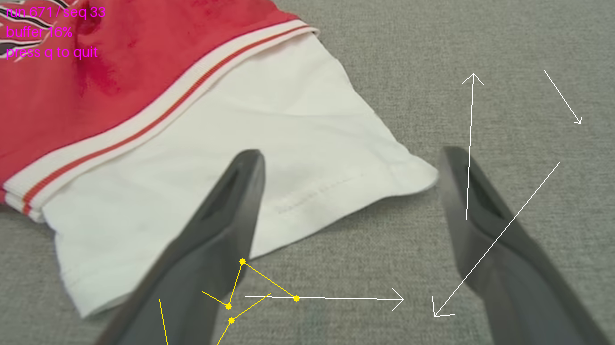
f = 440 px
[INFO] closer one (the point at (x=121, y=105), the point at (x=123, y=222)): point at (x=123, y=222)
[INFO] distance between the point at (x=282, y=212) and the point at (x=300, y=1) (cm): 17.7
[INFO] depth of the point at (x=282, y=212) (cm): 16.7
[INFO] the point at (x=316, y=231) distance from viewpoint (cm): 16.4
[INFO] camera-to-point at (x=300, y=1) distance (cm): 28.6
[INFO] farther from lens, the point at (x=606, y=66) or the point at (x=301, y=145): point at (x=606, y=66)
